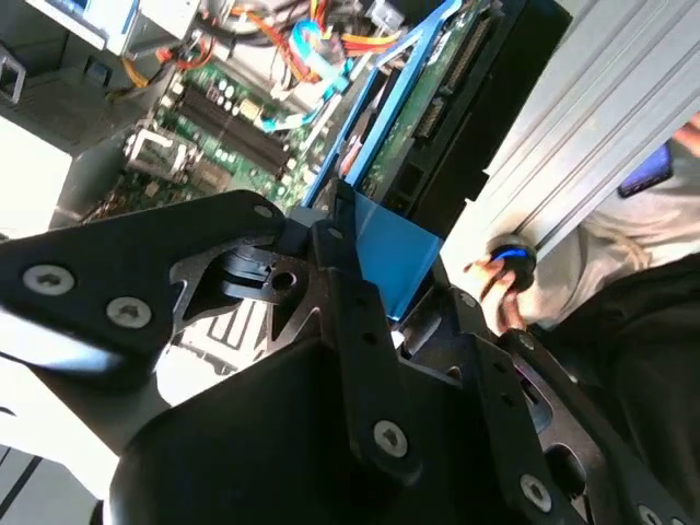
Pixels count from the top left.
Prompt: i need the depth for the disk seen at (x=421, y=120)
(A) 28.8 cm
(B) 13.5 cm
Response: B

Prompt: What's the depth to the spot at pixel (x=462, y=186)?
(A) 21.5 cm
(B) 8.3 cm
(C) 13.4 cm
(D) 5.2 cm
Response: C

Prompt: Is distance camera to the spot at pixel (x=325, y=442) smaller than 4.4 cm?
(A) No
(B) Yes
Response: A

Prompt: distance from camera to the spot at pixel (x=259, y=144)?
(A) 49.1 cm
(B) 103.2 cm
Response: A

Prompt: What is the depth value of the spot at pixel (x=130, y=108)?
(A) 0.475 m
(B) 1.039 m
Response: A

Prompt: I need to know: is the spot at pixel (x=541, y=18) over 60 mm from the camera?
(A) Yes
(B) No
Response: A

